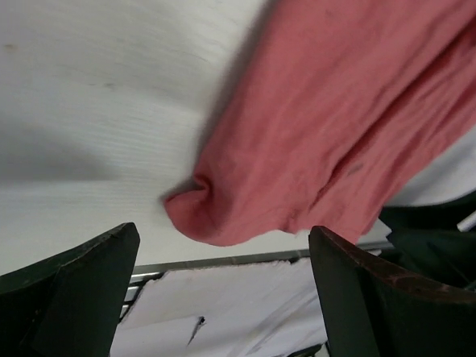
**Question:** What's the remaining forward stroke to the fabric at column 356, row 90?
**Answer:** About 8.7cm.

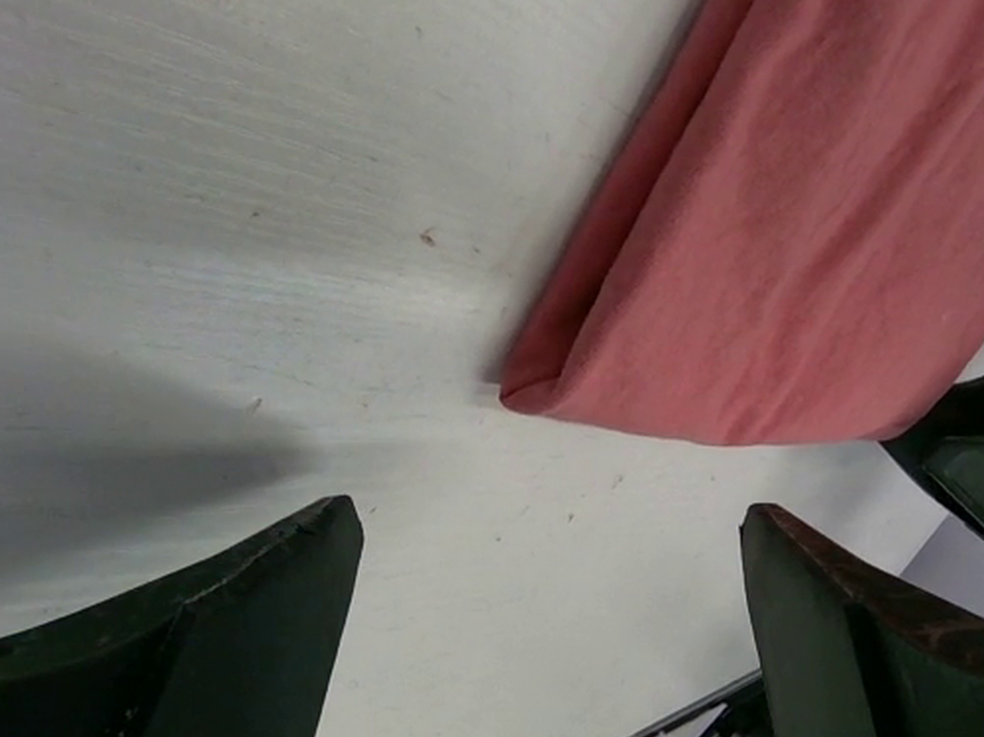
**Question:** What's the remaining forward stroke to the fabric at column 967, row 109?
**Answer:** About 12.9cm.

